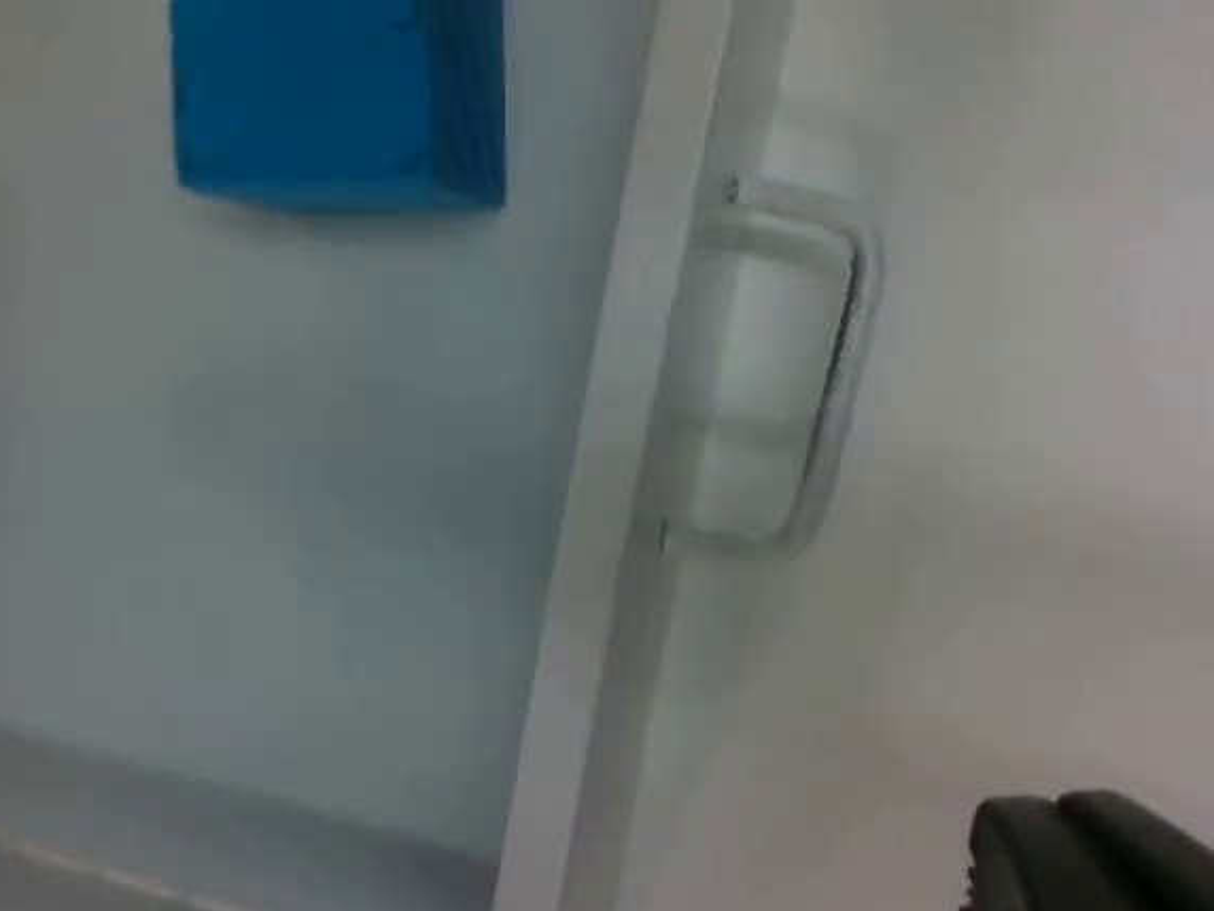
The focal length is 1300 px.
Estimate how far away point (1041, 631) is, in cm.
25.5
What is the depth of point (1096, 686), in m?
0.252
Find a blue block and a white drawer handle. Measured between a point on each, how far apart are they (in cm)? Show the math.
Blue block: at (340, 102), depth: about 24.2 cm
White drawer handle: at (843, 379), depth: about 26.3 cm
Offset in the image plane: about 10.9 cm
Depth offset = 26.3 - 24.2 = 2.1 cm
Distance = sqrt(offset in the image plane^2 + depth offset^2) = sqrt(10.9^2 + 2.1^2) = 11.1 cm
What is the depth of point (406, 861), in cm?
31.2
